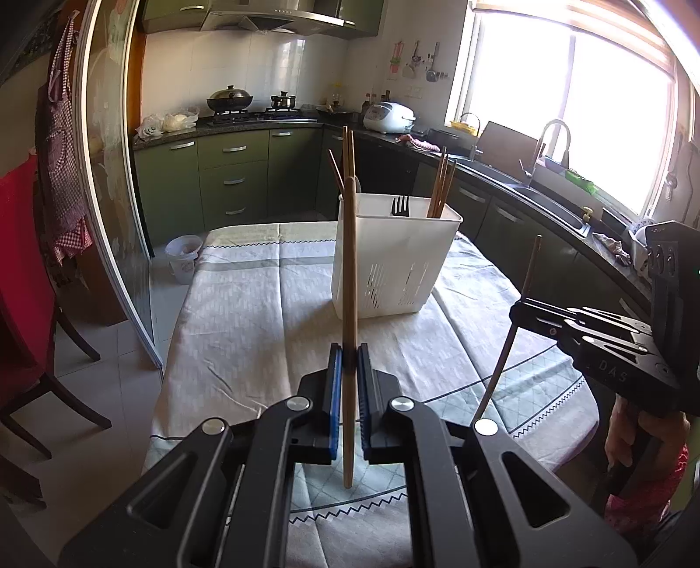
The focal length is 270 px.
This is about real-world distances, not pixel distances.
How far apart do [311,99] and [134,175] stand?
5.274 ft

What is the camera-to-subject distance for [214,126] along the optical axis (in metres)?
1.311

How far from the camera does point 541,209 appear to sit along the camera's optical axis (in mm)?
791

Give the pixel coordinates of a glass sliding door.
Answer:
[113, 197]

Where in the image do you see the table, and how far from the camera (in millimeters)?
(262, 315), 355 millimeters

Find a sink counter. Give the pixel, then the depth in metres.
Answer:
(547, 197), 1.057 metres

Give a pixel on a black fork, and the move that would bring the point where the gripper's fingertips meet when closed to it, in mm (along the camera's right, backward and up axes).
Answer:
(400, 206), offset (69, -203, 139)

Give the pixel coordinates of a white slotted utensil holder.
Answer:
(394, 258)

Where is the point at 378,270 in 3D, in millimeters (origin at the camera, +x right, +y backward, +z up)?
(36, -319, 19)

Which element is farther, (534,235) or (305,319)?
(534,235)

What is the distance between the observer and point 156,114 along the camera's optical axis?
115.6 centimetres

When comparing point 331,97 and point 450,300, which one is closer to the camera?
point 450,300

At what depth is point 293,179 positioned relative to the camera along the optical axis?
1825 millimetres

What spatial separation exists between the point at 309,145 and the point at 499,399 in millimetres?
1885

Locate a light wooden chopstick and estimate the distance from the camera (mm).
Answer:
[348, 280], 141 mm

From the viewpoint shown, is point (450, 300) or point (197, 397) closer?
point (197, 397)

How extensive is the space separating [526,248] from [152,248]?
2090 mm

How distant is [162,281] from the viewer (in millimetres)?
1356

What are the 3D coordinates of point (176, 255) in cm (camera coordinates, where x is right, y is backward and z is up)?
(-94.1, -126.1, 16.8)

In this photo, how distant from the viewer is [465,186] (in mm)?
1004

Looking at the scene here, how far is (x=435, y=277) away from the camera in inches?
14.08

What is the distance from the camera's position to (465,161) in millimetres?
1263

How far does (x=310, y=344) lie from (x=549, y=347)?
0.413 metres
